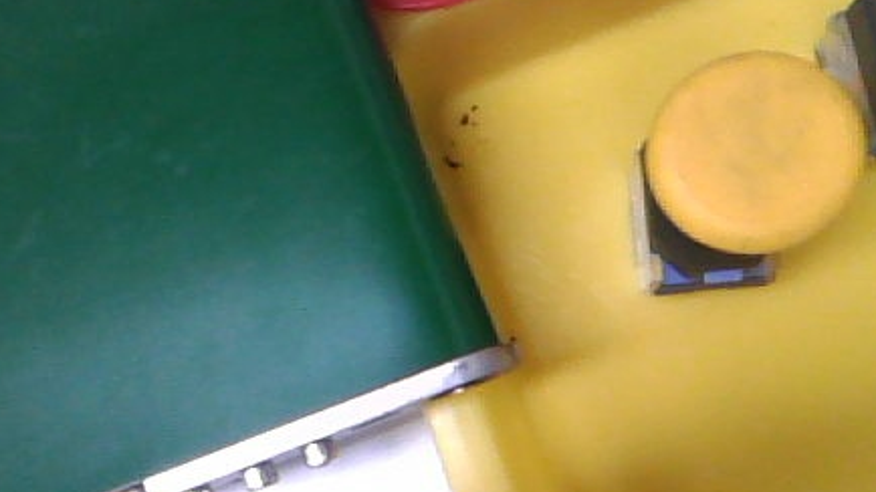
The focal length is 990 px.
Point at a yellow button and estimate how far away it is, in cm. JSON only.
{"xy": [755, 144], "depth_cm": 18.5}
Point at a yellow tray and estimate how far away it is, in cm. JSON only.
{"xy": [770, 460], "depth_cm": 25.1}
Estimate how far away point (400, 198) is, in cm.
20.5
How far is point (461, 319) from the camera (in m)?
0.201
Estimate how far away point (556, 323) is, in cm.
26.3
